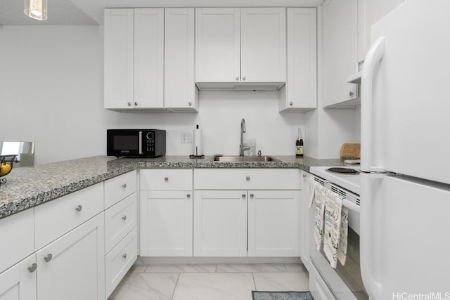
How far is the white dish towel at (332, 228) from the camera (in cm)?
106.0
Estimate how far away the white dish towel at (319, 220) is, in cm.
120.8
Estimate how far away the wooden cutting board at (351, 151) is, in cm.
212.5
